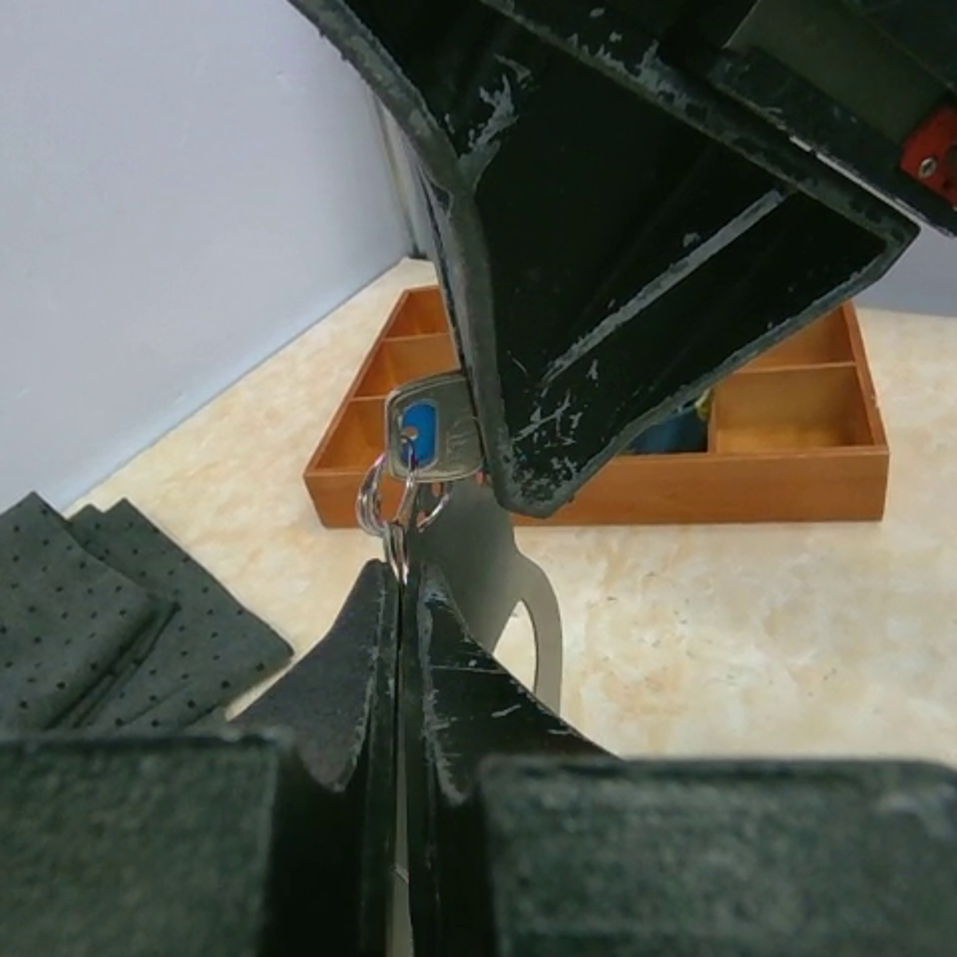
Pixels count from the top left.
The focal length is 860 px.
The along-axis distance from the fingertips to the silver key near 429,407 works out to 3 cm.
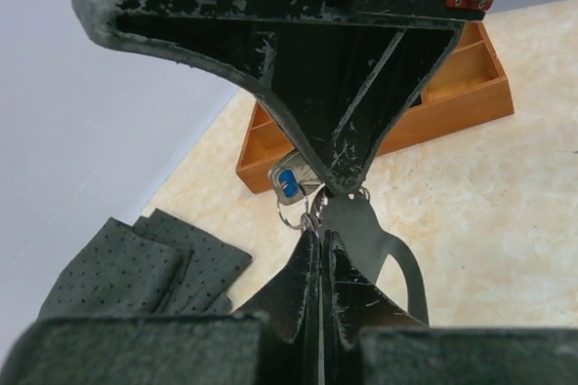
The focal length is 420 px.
The along-axis distance from the fingertips to the silver key near 291,174 works out to 3 cm.
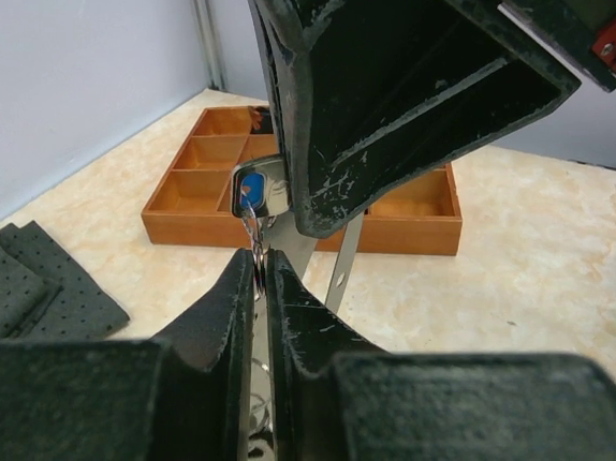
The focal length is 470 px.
The along-axis distance from the fingertips to the blue tag near 254,181 works out to 1 cm.
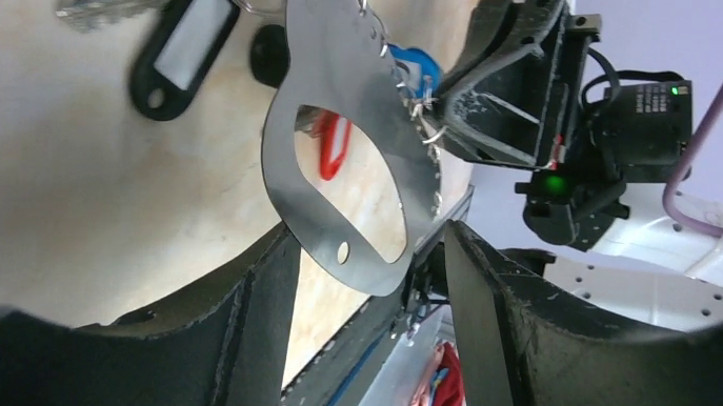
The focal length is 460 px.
The along-axis distance from the fingertips to the silver key near 96,7 works out to 1 cm.
